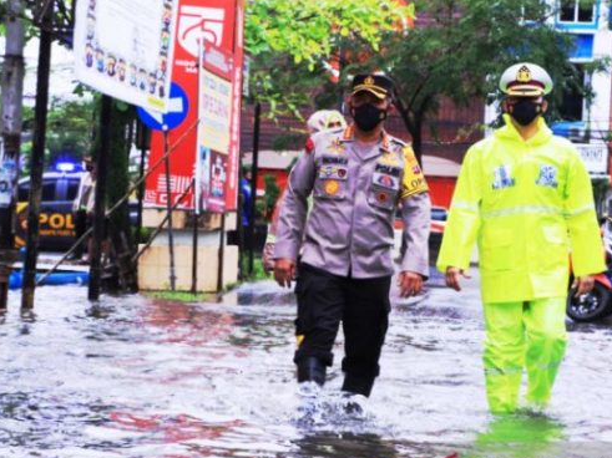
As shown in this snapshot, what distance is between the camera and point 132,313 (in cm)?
1407

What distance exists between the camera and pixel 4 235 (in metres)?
24.2

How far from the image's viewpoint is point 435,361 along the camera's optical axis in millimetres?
10669

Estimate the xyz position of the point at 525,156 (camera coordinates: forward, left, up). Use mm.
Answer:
(7563, -1161, 386)

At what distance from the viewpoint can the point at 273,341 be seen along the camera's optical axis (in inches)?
465

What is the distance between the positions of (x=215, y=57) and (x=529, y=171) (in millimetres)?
10502

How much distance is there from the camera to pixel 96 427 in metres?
6.56

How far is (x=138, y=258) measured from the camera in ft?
58.7

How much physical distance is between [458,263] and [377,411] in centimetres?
88

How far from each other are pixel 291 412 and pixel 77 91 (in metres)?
17.4

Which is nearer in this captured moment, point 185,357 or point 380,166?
point 380,166

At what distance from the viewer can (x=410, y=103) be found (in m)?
39.0

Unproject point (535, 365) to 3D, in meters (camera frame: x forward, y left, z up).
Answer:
(7.49, -1.20, -0.71)

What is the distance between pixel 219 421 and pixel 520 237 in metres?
1.87

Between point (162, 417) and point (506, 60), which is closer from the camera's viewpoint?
point (162, 417)

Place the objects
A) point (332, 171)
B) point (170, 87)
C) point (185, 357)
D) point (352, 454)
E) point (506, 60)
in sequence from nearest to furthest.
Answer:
point (352, 454)
point (332, 171)
point (185, 357)
point (170, 87)
point (506, 60)

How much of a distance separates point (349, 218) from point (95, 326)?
5.59m

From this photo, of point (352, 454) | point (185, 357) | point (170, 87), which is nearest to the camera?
point (352, 454)

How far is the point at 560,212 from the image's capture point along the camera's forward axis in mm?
7601

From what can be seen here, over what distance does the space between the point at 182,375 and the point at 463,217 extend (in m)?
2.32

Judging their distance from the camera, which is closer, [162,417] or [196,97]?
[162,417]

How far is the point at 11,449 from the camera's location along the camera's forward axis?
19.2 feet

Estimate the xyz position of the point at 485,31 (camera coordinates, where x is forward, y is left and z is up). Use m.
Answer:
(36.95, -4.65, 5.12)
